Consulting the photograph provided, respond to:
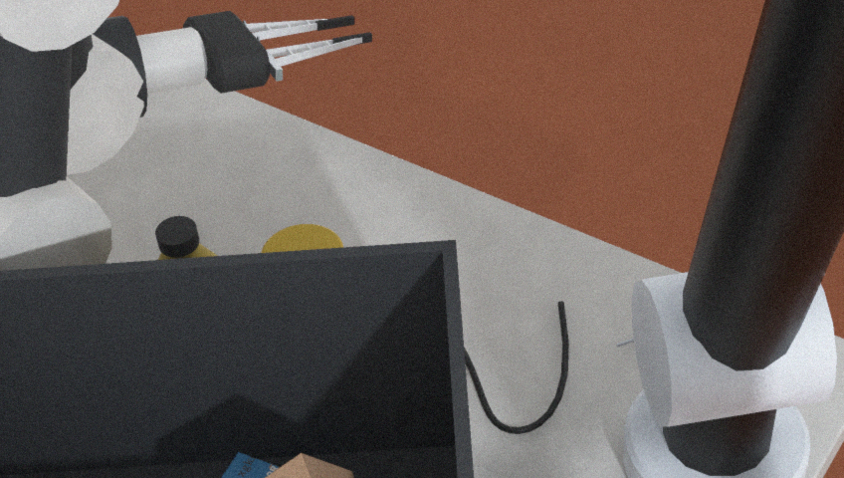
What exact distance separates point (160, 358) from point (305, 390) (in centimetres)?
10.9

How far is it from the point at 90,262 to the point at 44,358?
8.2cm

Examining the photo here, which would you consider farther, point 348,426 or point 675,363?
point 348,426

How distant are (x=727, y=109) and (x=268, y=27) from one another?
5.663 ft

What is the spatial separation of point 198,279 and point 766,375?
38.7 centimetres

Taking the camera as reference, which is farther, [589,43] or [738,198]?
[589,43]

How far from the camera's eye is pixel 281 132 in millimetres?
1412

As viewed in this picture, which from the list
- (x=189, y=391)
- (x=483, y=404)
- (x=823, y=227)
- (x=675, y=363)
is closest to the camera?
(x=823, y=227)

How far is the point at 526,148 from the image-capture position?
2.758m

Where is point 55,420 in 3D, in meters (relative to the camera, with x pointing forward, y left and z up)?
(1.093, 0.275, -0.136)

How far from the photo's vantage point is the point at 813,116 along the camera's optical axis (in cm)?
72.0

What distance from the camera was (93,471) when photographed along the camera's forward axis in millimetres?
1136

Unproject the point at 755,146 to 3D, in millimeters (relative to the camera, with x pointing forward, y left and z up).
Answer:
(769, -176, 49)

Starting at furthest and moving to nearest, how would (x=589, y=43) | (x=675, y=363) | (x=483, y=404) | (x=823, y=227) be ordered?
(x=589, y=43), (x=483, y=404), (x=675, y=363), (x=823, y=227)

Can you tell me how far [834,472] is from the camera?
220.4 centimetres

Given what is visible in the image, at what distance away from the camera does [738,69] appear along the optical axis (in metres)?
2.887

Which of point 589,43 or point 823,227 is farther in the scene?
point 589,43

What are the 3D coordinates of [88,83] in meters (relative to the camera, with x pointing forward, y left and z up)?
(1.100, 0.252, 0.118)

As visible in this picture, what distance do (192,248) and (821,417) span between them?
501 mm

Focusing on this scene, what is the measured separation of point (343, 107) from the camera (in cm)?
287.6

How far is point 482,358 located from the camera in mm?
1198

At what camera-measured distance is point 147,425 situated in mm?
1101

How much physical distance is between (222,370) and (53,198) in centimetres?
17.2
